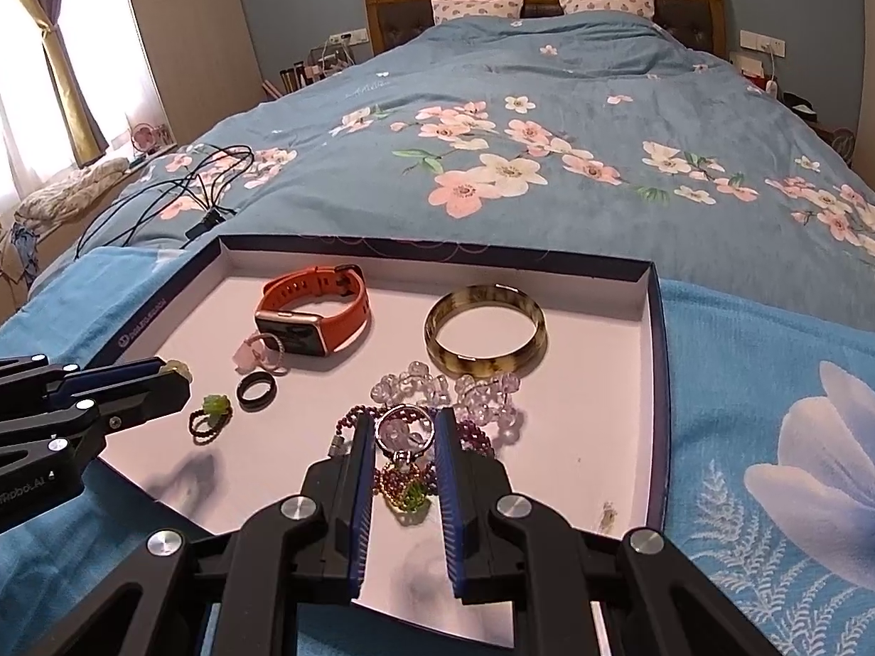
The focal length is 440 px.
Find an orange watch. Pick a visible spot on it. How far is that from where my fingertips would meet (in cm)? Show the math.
Where the fingertips would meet: pixel (405, 439), depth ≈ 12.9 cm
Orange watch: pixel (310, 335), depth ≈ 22.3 cm
Ahead = object depth - fingertip depth = 22.3 - 12.9 = 9.4 cm
Right of the fingertips ≈ -4.8 cm
Down from the fingertips ≈ -2.8 cm
Straight-line distance = sqrt(ahead^2 + right^2 + down^2) = sqrt(9.4^2 + (-4.8)^2 + (-2.8)^2) = 10.9 cm
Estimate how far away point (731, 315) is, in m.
0.190
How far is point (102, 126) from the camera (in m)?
1.923
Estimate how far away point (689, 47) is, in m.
1.320
